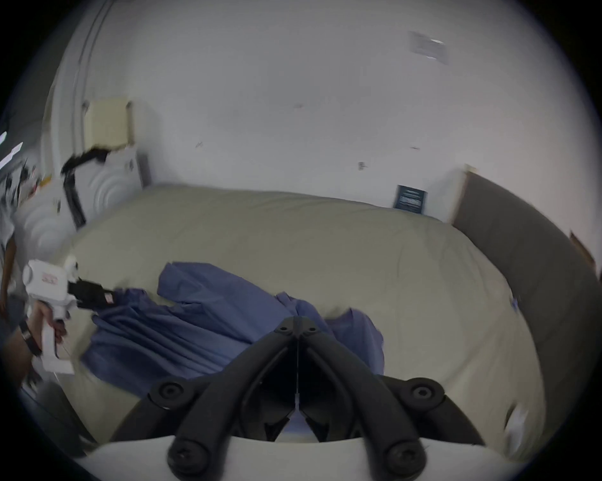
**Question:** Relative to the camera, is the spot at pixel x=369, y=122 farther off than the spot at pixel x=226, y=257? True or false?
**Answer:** True

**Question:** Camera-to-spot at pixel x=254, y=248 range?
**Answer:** About 492 millimetres from the camera.

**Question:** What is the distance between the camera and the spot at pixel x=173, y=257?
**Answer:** Maybe 422 millimetres.

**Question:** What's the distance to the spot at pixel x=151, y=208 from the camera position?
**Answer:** It's 692 millimetres away.

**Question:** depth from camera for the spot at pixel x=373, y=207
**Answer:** Somewhere near 844 millimetres.

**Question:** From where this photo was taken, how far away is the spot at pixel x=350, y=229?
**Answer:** Approximately 621 millimetres.

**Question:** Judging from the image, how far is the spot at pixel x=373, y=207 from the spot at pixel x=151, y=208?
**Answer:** approx 1117 millimetres

